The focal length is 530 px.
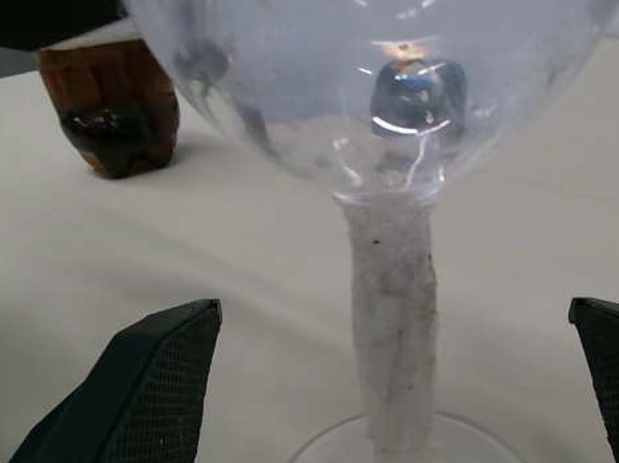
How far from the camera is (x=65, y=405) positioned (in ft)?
0.214

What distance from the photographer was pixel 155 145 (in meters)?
0.337

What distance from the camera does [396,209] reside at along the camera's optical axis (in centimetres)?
9.1

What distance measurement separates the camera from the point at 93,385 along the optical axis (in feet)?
0.217

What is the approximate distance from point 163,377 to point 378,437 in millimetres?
61

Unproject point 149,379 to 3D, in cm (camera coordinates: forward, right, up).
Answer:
(6.8, -2.0, -1.9)

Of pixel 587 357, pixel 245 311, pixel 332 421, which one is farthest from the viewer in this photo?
pixel 245 311

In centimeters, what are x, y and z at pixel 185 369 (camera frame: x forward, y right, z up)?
(8.2, -1.9, -2.1)

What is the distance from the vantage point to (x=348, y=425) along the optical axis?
14.9 centimetres

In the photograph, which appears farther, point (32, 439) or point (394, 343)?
point (394, 343)

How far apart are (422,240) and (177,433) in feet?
0.167

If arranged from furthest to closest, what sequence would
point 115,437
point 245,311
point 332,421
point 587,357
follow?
point 245,311, point 332,421, point 587,357, point 115,437

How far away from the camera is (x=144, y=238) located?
0.270 m

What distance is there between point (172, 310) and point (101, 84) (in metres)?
0.255

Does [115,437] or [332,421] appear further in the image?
[332,421]

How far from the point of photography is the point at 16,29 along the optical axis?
0.115 metres

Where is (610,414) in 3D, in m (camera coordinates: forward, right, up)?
(0.083, 0.051, -0.031)

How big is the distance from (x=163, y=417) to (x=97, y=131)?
28.0 cm

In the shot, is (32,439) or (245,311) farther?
(245,311)

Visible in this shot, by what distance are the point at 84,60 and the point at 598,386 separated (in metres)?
0.300

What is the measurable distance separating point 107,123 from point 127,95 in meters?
0.020

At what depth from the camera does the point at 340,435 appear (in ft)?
0.482

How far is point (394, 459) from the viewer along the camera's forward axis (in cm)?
11.9
